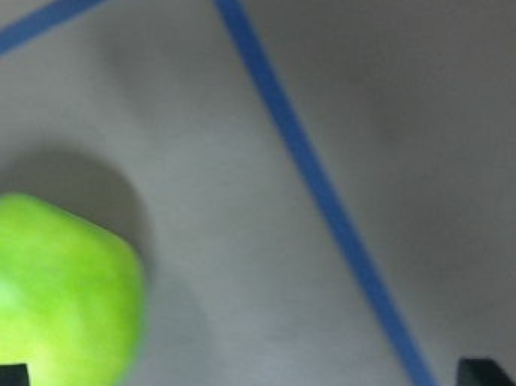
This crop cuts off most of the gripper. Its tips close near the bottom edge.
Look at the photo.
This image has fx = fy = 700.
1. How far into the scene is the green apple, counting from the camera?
around 23.9 centimetres
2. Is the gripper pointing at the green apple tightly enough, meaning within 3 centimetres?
no
